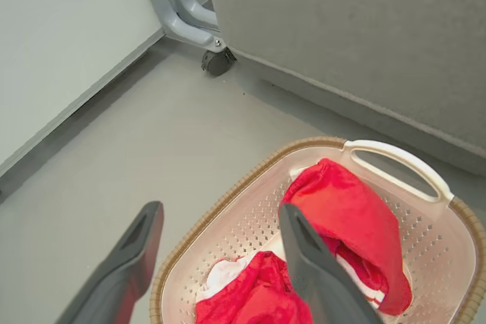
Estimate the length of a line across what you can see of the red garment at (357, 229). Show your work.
Real size ≈ 17.1 cm
Endpoints: (304, 170), (410, 287)
Size in the image = √((410 − 304)² + (287 − 170)²) = 158 px
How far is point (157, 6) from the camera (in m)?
0.67
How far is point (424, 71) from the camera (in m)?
0.30
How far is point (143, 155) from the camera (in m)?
0.61
